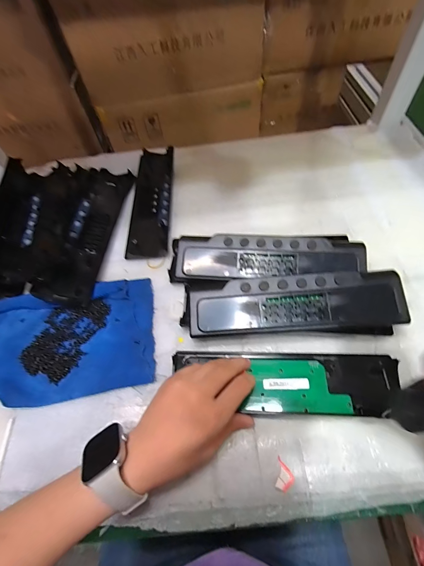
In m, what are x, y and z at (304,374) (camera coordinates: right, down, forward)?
(0.103, 0.102, 0.315)

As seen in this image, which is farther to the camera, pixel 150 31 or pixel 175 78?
pixel 175 78

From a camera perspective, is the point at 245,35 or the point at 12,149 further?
the point at 12,149

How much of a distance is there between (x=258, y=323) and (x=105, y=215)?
0.309 meters

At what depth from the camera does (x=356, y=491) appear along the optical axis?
269 mm

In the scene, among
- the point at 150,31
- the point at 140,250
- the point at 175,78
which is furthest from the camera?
the point at 175,78

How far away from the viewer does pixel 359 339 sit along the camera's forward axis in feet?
1.107

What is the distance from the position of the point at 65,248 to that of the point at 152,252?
0.120 meters

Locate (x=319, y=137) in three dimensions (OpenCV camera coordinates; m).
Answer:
(0.205, -0.278, 0.540)

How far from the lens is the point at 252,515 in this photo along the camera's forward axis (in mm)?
267

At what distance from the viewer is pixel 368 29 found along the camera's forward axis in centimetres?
83.2

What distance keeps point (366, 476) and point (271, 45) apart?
106.3 centimetres

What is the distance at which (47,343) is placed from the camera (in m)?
0.359

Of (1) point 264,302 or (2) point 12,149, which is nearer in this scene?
(1) point 264,302

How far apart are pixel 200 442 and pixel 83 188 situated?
1.422 ft

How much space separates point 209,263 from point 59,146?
1.186 metres

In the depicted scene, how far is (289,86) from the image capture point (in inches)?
37.54

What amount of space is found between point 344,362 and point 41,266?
392mm

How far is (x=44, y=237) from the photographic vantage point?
15.20 inches

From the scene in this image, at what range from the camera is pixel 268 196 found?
0.470 meters

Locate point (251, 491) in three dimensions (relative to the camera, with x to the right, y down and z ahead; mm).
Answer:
(39, 203, 274)

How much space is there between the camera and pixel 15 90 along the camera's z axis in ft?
3.262

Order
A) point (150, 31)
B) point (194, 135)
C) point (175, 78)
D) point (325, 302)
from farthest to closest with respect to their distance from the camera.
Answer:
point (194, 135)
point (175, 78)
point (150, 31)
point (325, 302)
